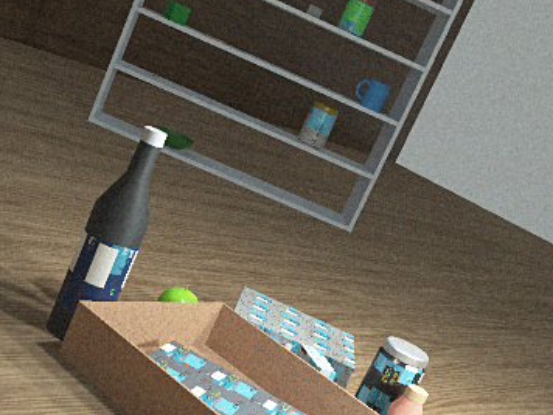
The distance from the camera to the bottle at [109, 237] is 1112 mm.
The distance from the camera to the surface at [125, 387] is 1034 mm.
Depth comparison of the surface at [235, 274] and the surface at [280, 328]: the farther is the surface at [235, 274].
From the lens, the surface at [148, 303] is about 1193 mm away.
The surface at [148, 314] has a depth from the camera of 1204 mm.
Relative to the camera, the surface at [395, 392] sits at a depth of 1254 mm.
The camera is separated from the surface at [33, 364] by 1041 mm.
